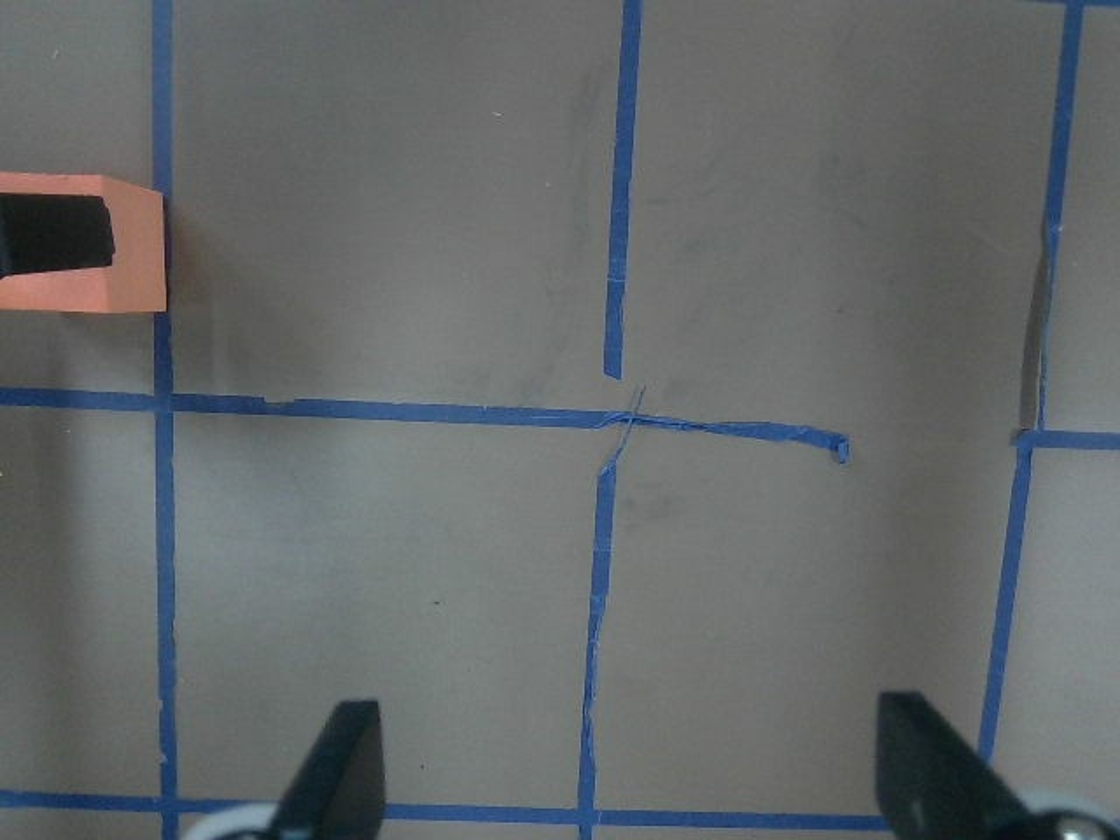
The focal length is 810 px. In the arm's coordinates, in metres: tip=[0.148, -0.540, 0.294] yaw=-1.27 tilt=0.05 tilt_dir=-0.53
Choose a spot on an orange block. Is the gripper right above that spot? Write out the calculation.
Orange block: pixel (130, 284)
Where the gripper would land: (570, 490)
Offset right in the image ≈ -0.215 m
Offset up in the image ≈ 0.115 m
Image right, in the arm's axes = (cos(yaw), sin(yaw)) = (cos(-1.27), sin(-1.27)) = (0.296, -0.955)
Image up, in the arm's axes = (-sin(yaw), cos(yaw)) = (0.955, 0.296)
Move = offset right × image right + offset up × image up = -0.215 × (0.296, -0.955) + 0.115 × (0.955, 0.296) = (0.046, 0.239) m
Target = tip + move = (0.148, -0.540) + (0.046, 0.239) = (0.194, -0.301) m
Distance to move = √(0.046² + 0.239²) = 0.243 m
Lined up (within 0.02 m)? 0.243 ≥ 0.02, so no
